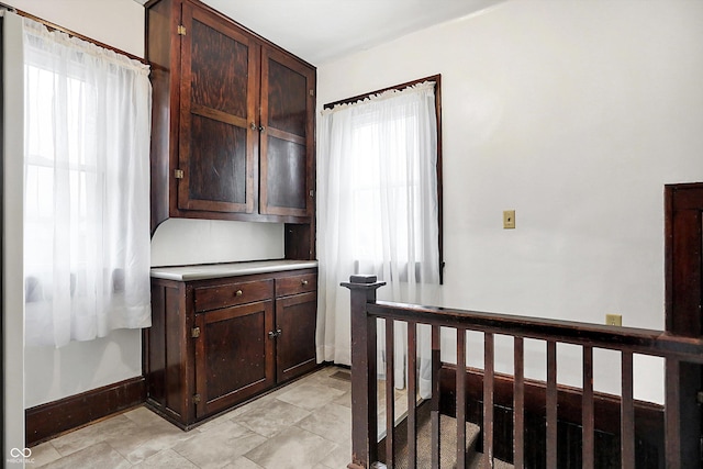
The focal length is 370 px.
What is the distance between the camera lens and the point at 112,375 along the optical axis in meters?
2.29

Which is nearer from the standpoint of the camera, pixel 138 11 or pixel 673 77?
pixel 673 77

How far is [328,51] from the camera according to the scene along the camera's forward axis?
118 inches

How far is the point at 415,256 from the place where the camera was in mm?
2652

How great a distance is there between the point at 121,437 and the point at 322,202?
2.05 meters

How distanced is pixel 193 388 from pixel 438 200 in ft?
6.43

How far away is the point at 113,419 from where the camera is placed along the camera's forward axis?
2209 mm

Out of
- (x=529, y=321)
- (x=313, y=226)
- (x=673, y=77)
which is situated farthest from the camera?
(x=313, y=226)

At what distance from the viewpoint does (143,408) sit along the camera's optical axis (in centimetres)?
236

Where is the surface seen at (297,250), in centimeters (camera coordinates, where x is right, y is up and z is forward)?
(-49, -15, 334)

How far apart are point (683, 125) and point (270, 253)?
291 centimetres

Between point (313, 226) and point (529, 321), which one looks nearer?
point (529, 321)

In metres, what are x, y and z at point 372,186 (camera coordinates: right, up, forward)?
(0.17, 0.37, 2.84)

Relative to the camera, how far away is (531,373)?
2.26m

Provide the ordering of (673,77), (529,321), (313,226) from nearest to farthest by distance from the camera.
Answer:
(529,321) < (673,77) < (313,226)

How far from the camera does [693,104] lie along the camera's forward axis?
1.84m

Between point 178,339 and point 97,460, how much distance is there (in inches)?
25.3

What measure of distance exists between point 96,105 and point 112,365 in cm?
156

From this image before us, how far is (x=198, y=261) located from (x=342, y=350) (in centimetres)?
134

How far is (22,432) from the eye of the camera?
1.06 metres

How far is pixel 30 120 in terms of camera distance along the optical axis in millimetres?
1838

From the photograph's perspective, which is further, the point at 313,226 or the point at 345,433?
the point at 313,226

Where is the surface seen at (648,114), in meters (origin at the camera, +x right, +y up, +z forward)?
(1.57, 0.63, 1.94)
